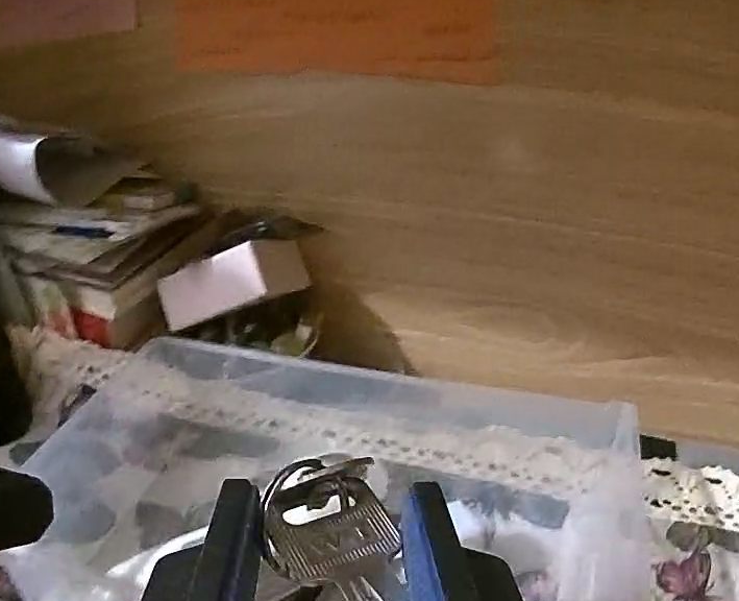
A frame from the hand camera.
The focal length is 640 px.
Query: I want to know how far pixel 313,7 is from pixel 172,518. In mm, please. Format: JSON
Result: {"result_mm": 301}
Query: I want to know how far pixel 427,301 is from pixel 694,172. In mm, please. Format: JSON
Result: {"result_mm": 187}
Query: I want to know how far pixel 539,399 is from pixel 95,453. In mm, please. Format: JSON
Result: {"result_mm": 225}
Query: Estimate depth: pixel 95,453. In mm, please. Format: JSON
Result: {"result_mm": 304}
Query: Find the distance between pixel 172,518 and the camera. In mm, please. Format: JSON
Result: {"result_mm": 316}
